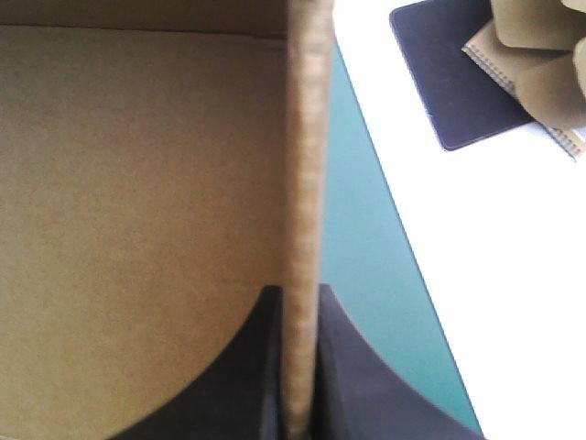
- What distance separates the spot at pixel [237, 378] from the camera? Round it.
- 8 cm
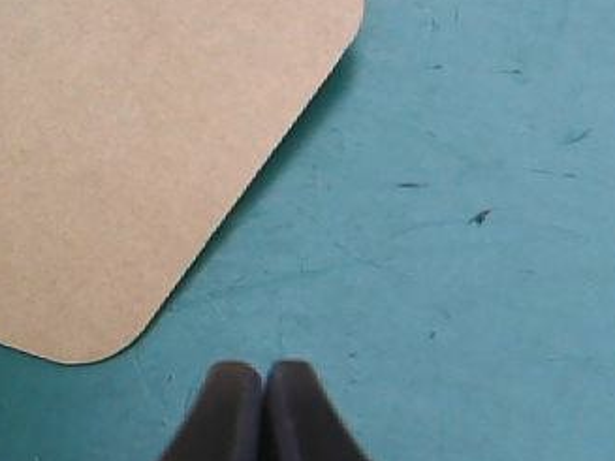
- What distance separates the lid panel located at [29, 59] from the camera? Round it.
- 23 cm
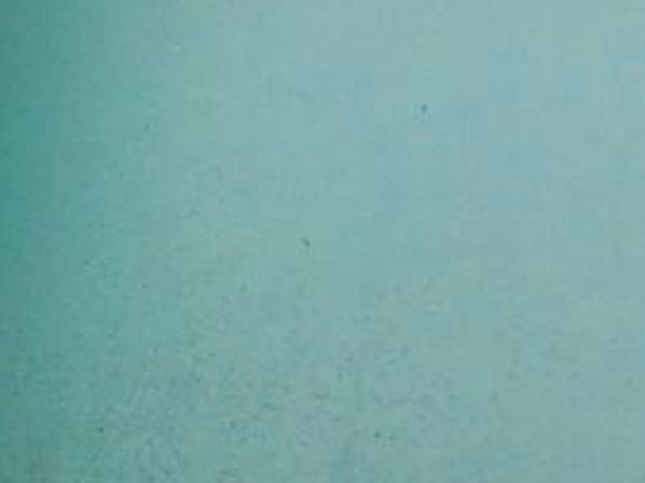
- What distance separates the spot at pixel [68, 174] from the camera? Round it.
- 51 cm
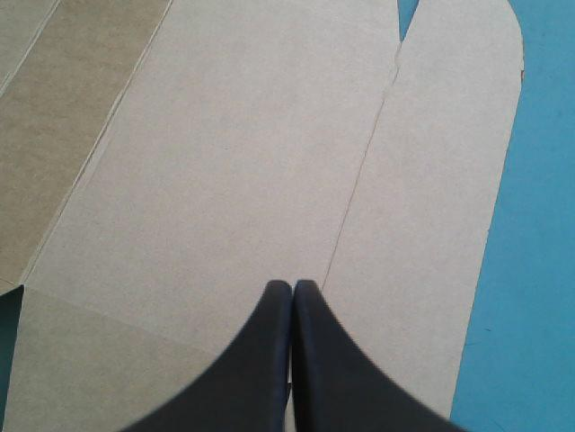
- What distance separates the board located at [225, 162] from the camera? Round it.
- 32 cm
